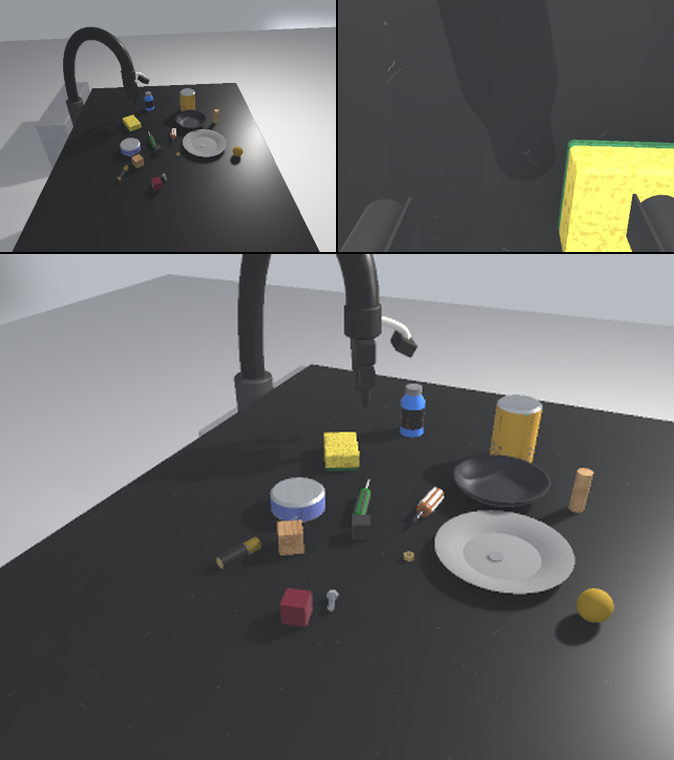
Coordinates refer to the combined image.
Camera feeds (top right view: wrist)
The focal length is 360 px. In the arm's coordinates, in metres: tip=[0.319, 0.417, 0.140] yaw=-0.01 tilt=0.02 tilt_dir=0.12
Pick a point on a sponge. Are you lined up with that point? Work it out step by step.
Sponge: pixel (611, 188)
Spot straight below the gripper: (516, 109)
Offset right in the image ≈ 0.042 m
Offset up in the image ≈ -0.028 m
Image right, in the arm's axes = (cos(yaw), sin(yaw)) = (cos(-0.01), sin(-0.01)) = (1.000, -0.010)
Image up, in the arm's axes = (-sin(yaw), cos(yaw)) = (0.010, 1.000)
Move = offset right × image right + offset up × image up = 0.042 × (1.000, -0.010) + (-0.028) × (0.010, 1.000) = (0.042, -0.028) m
New position = tip + move = (0.319, 0.417) + (0.042, -0.028) = (0.361, 0.389) m
Distance to move = √(0.042² + (-0.028)²) = 0.050 m
Lined up (within 0.02 m)? 0.050 ≥ 0.02, so no
